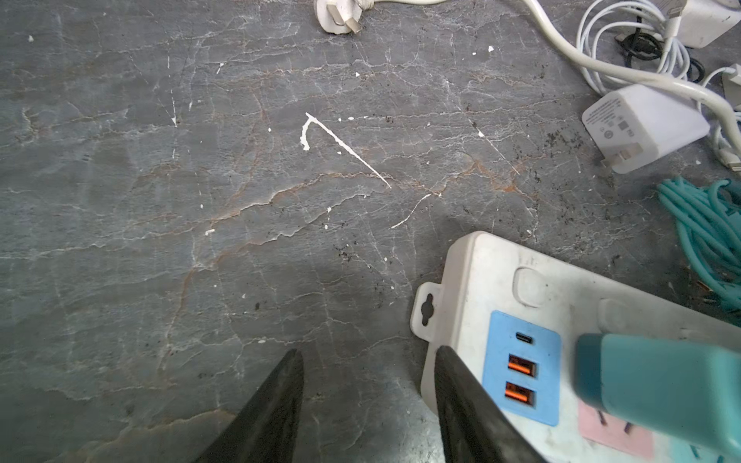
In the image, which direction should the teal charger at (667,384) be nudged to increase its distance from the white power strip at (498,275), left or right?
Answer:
Right.
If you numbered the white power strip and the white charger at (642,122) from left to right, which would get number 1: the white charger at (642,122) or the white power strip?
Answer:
The white power strip.
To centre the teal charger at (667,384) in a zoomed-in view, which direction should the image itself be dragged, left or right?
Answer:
Left.
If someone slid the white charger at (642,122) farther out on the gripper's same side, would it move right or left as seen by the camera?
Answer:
Right.
